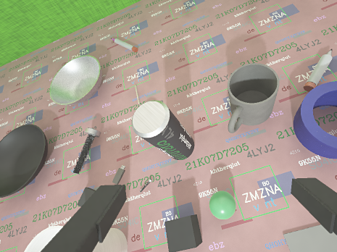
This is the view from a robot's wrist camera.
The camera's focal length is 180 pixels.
Projected onto the approach axis, the distance from the fingertips to the ball comes to 13.2 cm.
To point right at the mug at (251, 90), I need to shift 10.9 cm right and 5.3 cm up.
From the fingertips, the distance to the cup at (101, 251) comes to 22.9 cm.
The side-to-side move that centers the gripper on the tile at (316, 245) is 15.8 cm right.
To be level with the tile at (316, 245), the gripper must still advance 10.5 cm.
To be level with the can, the gripper must still advance 12.2 cm.
From the hand's current position, the can is to the left.
